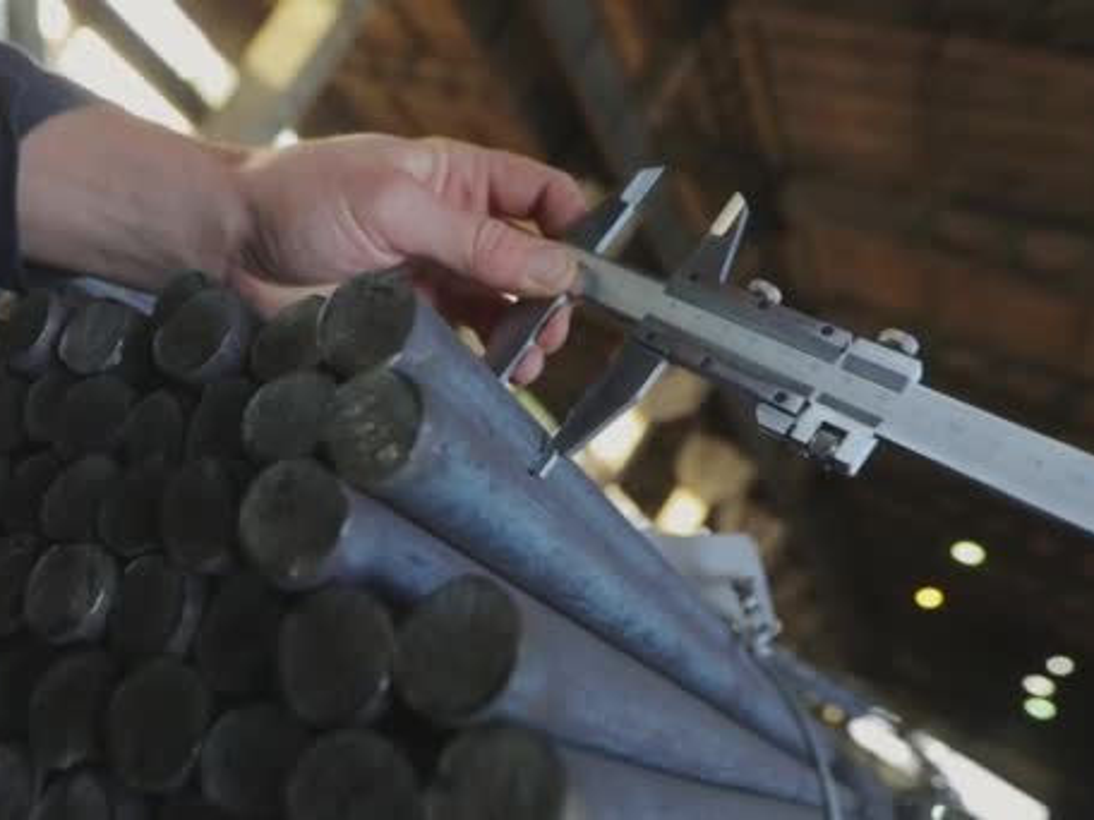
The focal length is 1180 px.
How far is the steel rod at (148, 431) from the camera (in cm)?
37.9
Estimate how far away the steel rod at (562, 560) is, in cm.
34.9
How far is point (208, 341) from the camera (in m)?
0.37
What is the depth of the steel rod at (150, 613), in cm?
34.3
